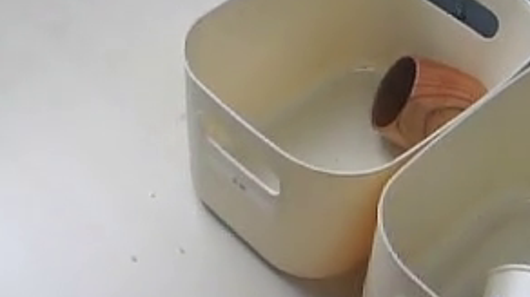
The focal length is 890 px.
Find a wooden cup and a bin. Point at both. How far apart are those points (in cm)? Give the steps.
Wooden cup: pixel (422, 93), depth ≈ 67.2 cm
Bin: pixel (289, 58), depth ≈ 72.3 cm
Gap across the image ≈ 10.2 cm
Depth gap = 72.3 − 67.2 = 5.1 cm
Total distance = √(gap across the image² + depth gap²) = √(10.2² + 5.1²) = 11.4 cm
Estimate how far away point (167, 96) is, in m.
0.773
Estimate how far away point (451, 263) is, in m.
0.672
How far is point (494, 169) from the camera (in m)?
0.662
